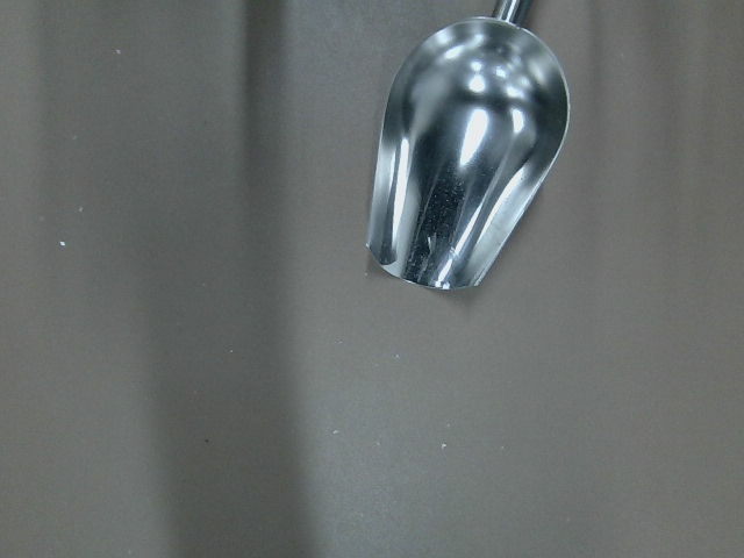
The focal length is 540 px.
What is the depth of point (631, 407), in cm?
33.4
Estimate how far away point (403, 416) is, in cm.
33.0
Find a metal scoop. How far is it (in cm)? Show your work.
Pixel: (477, 115)
Edges: (384, 125), (554, 159)
Span in pixels = sqrt((554 - 384)**2 + (159 - 125)**2) = 173 px
True span ~ 9.7 cm
Depth = focal length * true span / span in pixels = 540 * 9.7 / 173 = 30.3 cm
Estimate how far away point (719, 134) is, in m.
0.33
